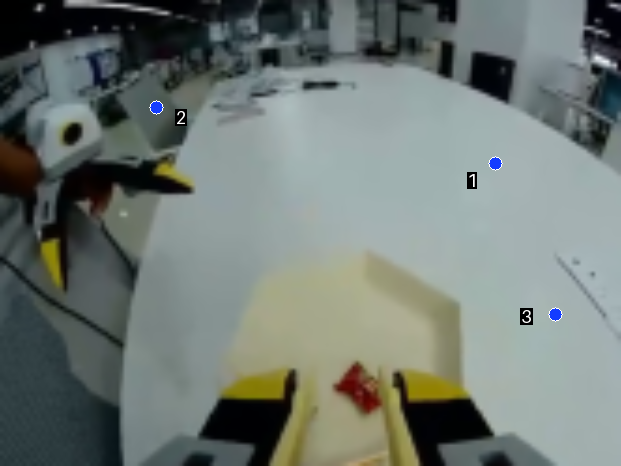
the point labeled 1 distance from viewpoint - 51.6 cm.
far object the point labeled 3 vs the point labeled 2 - The point labeled 2.
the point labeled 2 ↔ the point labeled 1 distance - 157.9 cm.
